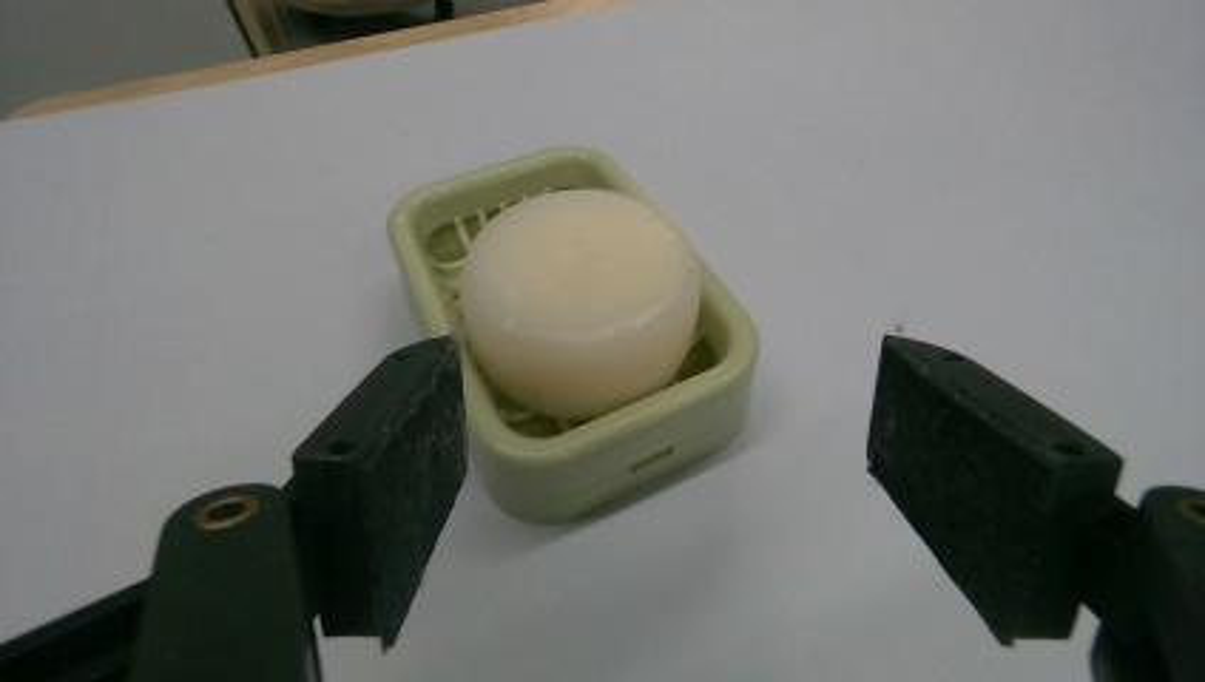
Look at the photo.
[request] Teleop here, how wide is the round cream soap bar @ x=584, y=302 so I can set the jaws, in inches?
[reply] 2.5 in or so.
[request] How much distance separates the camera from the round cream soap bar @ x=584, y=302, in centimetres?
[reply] The camera is 15.7 cm from the round cream soap bar @ x=584, y=302.
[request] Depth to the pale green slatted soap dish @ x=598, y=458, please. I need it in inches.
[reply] 6.2 in.
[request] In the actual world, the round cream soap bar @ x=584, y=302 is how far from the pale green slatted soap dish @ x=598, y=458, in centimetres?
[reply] Straight line: 4.0 cm.
